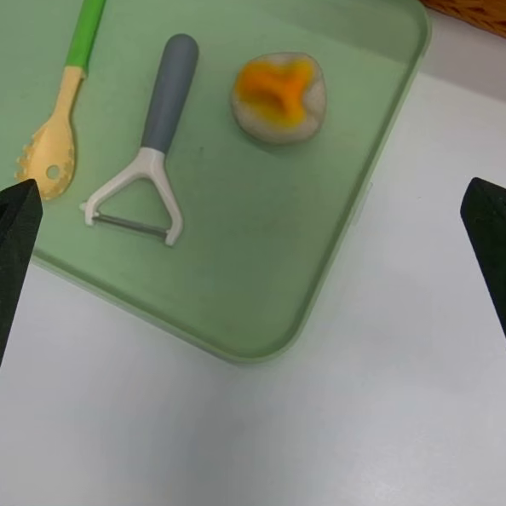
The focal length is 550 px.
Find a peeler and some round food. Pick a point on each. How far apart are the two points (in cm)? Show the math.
Peeler: at (181, 49), depth ≈ 37.2 cm
Round food: at (278, 92), depth ≈ 32.9 cm
Difference in the image plane ≈ 7.1 cm
Depth difference = 37.2 - 32.9 = 4.3 cm
Total distance = sqrt(difference in the image plane^2 + depth difference^2) = sqrt(7.1^2 + 4.3^2) = 8.3 cm
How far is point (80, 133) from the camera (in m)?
0.392
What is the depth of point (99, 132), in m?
0.389
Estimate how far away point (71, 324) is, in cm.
35.8
